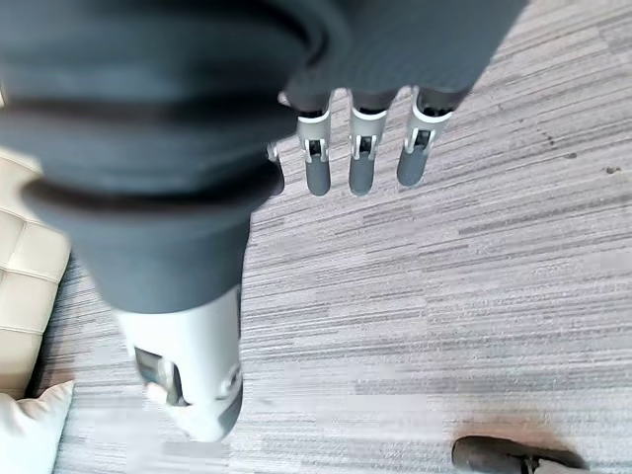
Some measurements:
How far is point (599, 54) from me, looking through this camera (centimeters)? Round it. The depth is 61 cm.
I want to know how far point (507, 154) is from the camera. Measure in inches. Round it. 25 in from the camera.
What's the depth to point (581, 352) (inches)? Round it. Point (581, 352) sits about 19 in away.
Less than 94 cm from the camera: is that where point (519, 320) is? Yes
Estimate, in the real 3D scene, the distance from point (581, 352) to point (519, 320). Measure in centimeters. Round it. Approximately 9 cm.
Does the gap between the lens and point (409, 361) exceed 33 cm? Yes
